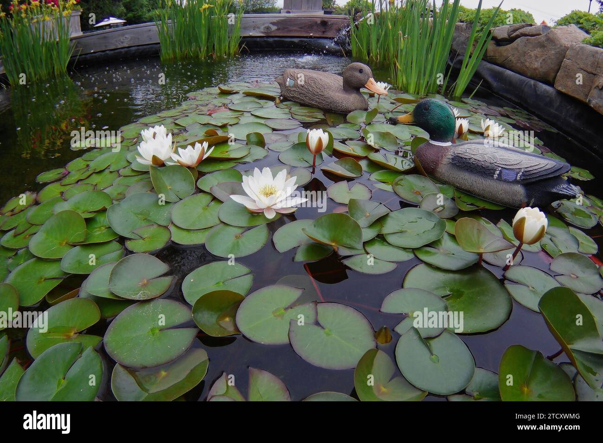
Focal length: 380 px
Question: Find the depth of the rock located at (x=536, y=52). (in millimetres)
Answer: about 1287 millimetres

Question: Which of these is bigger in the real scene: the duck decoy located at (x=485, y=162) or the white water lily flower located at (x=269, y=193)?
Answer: the duck decoy

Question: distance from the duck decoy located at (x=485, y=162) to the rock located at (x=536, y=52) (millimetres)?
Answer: about 843 millimetres

